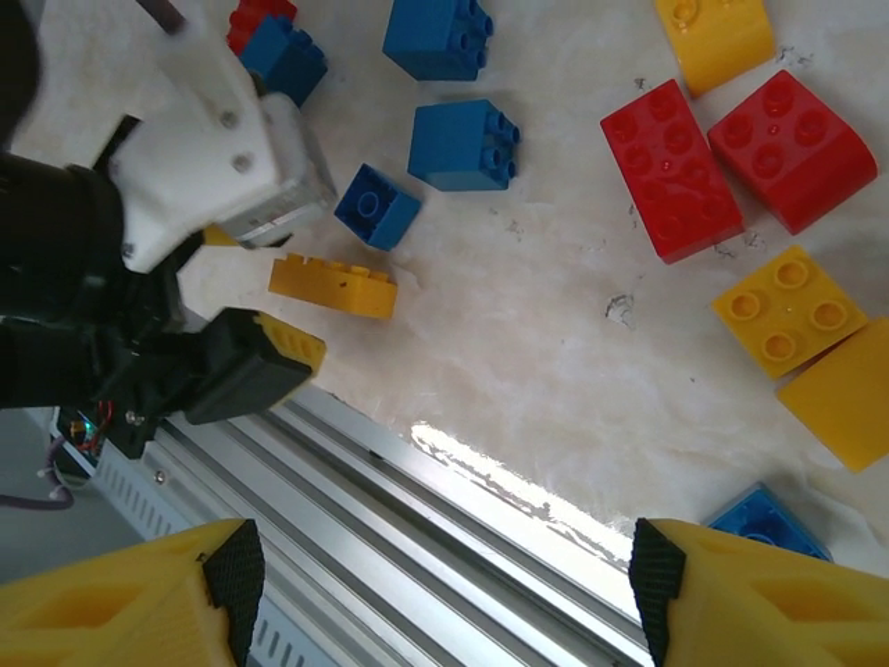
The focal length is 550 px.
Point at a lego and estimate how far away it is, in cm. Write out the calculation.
Pixel: (679, 167)
Opposite edges: (634, 102), (706, 247)
Apparent span = √((706 − 634)² + (247 − 102)²) = 162 px
Physical span ≈ 6.5 cm
Distance = focal length × physical span ÷ apparent span = 550 × 6.5 ÷ 162 = 22.1 cm
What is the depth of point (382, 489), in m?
0.298
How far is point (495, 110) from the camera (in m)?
0.242
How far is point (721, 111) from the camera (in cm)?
21.7
